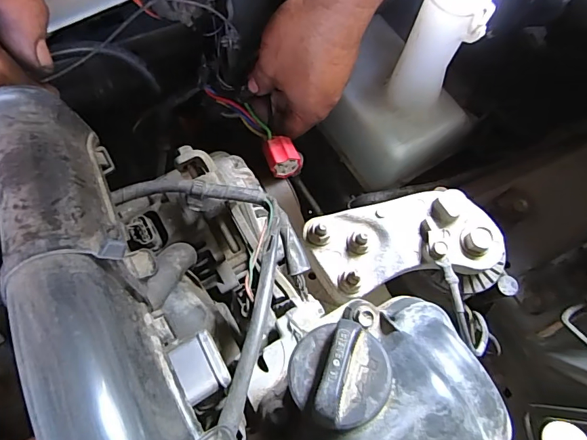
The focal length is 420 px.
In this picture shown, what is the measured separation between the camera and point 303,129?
385 millimetres

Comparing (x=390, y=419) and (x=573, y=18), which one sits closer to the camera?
(x=390, y=419)

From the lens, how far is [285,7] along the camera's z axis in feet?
1.046

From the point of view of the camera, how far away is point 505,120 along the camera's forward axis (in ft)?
1.446

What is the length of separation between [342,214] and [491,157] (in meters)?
0.215

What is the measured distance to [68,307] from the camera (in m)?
0.130

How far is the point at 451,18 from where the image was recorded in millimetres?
298

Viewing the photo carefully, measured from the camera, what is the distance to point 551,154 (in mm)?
396

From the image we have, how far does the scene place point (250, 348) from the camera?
0.223 metres

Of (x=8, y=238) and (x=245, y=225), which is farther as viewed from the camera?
(x=245, y=225)

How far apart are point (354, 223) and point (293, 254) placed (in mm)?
71

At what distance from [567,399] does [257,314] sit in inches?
12.64

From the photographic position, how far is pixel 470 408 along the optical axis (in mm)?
214

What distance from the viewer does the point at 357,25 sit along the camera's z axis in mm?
315

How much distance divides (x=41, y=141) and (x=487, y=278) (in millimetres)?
312

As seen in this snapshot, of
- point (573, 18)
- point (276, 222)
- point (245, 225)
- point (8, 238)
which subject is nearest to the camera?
point (8, 238)

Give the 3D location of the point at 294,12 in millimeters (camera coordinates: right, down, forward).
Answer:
(1, -154, 313)

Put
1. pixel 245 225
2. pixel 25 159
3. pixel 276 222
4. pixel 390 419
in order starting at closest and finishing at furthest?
pixel 25 159 → pixel 390 419 → pixel 276 222 → pixel 245 225

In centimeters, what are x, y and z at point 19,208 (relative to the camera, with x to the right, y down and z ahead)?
(-10.1, -0.4, 15.7)

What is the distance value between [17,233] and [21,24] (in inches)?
4.94

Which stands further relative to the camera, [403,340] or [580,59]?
[580,59]

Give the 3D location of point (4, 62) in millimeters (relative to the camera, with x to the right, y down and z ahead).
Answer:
(-140, -76, 205)

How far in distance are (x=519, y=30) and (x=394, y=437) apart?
0.385 m
